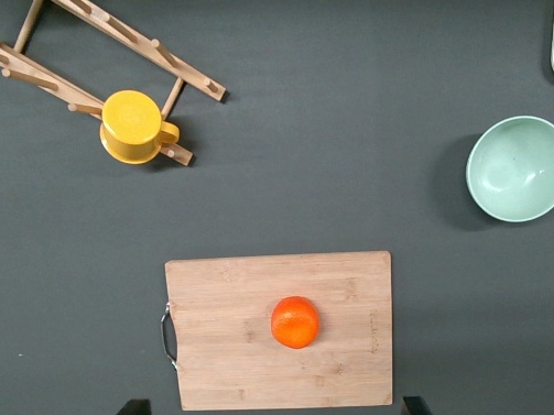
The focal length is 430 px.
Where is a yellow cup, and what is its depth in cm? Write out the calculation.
Position in the image: (133, 128)
Edge pixels: (107, 100), (156, 154)
Apparent size = √((156 − 107)² + (154 − 100)²) = 73 px
True size ≈ 8.9 cm
Depth = focal length × true size / apparent size = 430 × 8.9 / 73 = 52.4 cm
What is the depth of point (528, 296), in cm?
62.9
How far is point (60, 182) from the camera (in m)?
0.621
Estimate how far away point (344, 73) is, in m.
0.583
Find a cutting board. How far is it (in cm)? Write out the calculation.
Position in the image: (231, 363)
Edge pixels: (177, 336), (391, 327)
Apparent size = √((391 − 177)² + (336 − 327)²) = 214 px
True size ≈ 32.3 cm
Depth = focal length × true size / apparent size = 430 × 32.3 / 214 = 64.9 cm
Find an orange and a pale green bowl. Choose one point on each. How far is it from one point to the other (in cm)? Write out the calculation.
Orange: pixel (295, 315), depth ≈ 57.3 cm
Pale green bowl: pixel (520, 161), depth ≈ 58.2 cm
Gap in the image plane ≈ 37.3 cm
Depth gap = 58.2 − 57.3 = 0.9 cm
Distance = √(gap in the image plane² + depth gap²) = √(37.3² + 0.9²) = 37.3 cm
